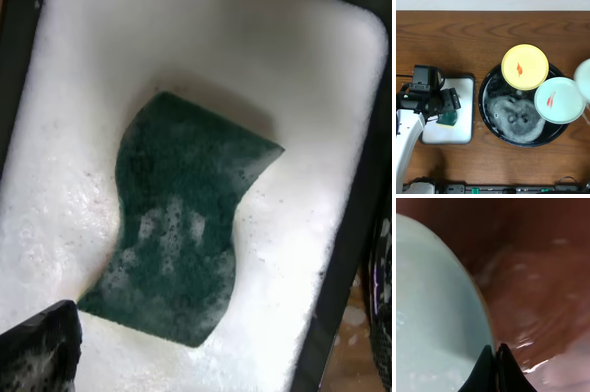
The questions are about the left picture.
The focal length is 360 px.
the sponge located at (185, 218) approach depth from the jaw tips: 8.0 centimeters
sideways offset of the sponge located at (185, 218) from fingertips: Left by 1.9 centimeters
